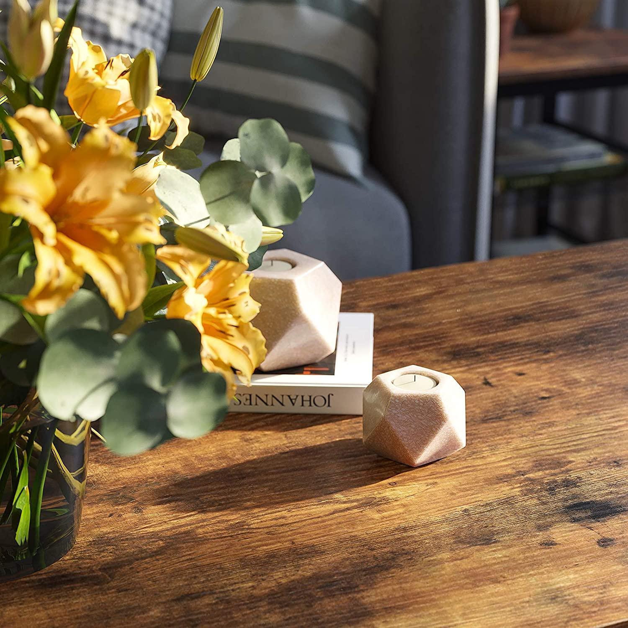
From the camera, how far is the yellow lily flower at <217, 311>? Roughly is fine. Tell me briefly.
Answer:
Looks like 0.9 metres.
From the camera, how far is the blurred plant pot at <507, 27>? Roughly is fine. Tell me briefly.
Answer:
Looks like 2.5 metres.
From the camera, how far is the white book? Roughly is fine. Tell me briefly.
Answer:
Looks like 1.2 metres.
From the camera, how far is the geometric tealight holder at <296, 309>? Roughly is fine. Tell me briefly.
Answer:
Looks like 1.2 metres.
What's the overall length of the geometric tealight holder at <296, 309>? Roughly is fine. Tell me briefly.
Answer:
I make the geometric tealight holder at <296, 309> about 0.1 metres.
